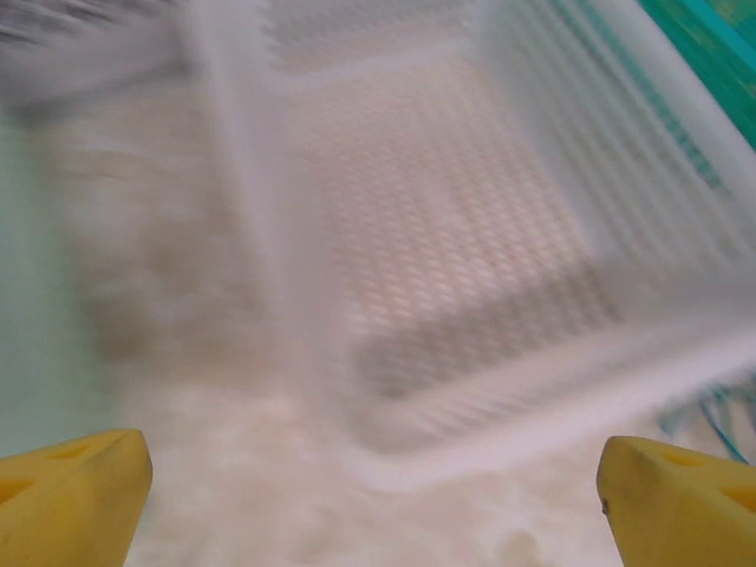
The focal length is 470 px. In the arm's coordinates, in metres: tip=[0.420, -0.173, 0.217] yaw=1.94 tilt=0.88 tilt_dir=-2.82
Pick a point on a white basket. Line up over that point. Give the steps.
White basket: pixel (494, 194)
Spot straight below the gripper: (354, 483)
Error right in the picture ≈ 0.100 m
Error up in the picture ≈ 0.200 m
Picture right, in the arm's axes = (cos(yaw), sin(yaw)) = (cos(1.94), sin(1.94)) = (-0.361, 0.933)
Picture up, in the arm's axes = (-sin(yaw), cos(yaw)) = (-0.933, -0.361)
Move = error right × picture right + error up × picture up = 0.100 × (-0.361, 0.933) + 0.200 × (-0.933, -0.361) = (-0.223, 0.021) m
Target = tip + move = (0.420, -0.173) + (-0.223, 0.021) = (0.197, -0.152) m
Distance to move = √((-0.223)² + 0.021²) = 0.224 m
Lined up before moving (within 0.02 m)? 0.224 ≥ 0.02, so no
